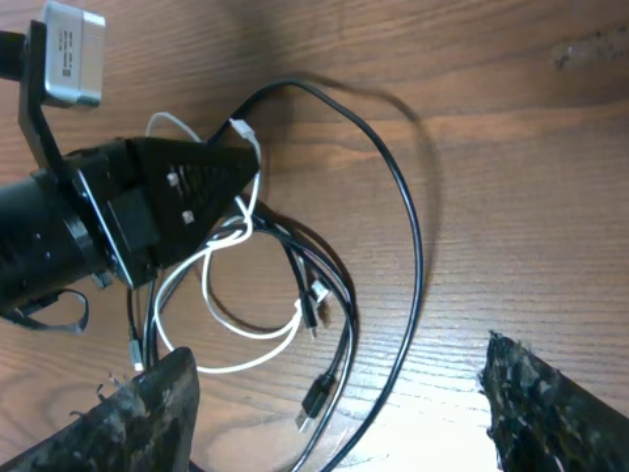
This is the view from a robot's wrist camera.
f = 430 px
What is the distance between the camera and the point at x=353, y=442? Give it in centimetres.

~28.4 centimeters

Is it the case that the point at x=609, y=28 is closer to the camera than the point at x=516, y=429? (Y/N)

N

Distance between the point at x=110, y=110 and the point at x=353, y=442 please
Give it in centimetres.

~35.2 centimeters

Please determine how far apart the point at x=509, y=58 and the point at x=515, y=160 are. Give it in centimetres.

~6.0 centimeters

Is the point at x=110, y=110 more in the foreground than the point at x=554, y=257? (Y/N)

N

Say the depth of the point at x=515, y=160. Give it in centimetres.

~23.9 centimeters

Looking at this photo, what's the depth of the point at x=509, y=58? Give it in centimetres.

~24.1 centimeters

